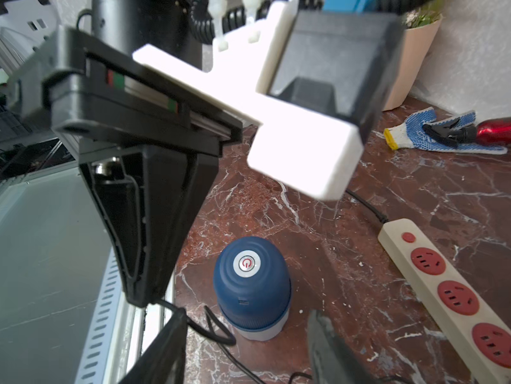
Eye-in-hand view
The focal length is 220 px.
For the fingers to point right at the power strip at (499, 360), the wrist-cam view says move down.
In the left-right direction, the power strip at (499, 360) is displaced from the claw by 24.3 cm right.
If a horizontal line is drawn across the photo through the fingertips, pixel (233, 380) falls below it.
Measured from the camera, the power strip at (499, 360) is 20.8 cm away.
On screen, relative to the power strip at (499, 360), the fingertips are higher.
